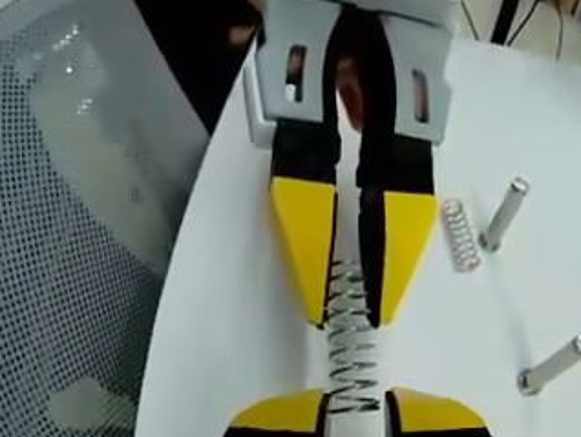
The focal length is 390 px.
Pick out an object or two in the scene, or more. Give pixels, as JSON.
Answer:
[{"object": "coil", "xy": [349, 341]}]

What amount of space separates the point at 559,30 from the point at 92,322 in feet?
14.52

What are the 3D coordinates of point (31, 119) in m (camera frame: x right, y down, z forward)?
(-0.145, -0.054, 0.174)

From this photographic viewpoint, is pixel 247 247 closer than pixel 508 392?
No

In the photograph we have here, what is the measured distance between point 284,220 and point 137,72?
0.20 m

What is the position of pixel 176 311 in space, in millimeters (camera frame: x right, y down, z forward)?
(-67, 53, 212)

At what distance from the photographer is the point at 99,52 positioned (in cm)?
21.8

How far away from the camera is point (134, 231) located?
0.790ft

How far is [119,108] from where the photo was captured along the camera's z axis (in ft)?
0.78

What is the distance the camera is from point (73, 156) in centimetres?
20.2

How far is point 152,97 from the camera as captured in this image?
267 mm

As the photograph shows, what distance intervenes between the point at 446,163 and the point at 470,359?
16.9 cm

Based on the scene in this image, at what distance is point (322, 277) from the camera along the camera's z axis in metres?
0.12

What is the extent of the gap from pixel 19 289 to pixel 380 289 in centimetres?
17.5

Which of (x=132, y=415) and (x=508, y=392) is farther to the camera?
(x=132, y=415)

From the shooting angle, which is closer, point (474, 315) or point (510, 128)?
point (474, 315)

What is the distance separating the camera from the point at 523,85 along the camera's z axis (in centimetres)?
40.9

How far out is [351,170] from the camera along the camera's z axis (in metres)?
0.29
